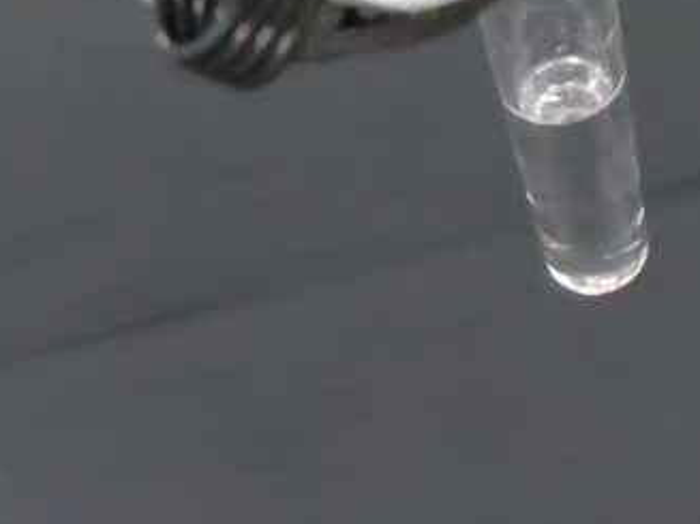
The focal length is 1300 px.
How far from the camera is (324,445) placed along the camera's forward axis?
44.5 cm

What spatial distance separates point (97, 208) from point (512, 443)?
228mm

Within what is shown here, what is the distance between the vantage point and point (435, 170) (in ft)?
1.754

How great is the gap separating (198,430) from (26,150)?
0.680 feet

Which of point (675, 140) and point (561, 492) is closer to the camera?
point (561, 492)

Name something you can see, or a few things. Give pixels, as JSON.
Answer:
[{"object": "test tube", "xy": [570, 137]}]

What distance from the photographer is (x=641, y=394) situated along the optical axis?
43.3 cm

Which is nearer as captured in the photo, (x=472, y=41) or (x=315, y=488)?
(x=315, y=488)

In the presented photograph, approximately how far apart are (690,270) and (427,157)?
0.405 feet

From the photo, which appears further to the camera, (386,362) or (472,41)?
(472,41)

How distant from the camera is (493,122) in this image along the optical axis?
1.795 ft

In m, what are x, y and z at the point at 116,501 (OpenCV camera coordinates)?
(-0.081, 0.083, 0.448)

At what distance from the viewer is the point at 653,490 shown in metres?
0.405

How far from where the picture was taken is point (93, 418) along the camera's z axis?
478 mm

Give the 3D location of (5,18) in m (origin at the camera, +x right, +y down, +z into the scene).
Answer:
(-0.183, -0.130, 0.697)

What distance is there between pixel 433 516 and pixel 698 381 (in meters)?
0.098

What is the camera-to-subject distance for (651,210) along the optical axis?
0.492 metres

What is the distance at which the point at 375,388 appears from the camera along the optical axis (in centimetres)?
45.9
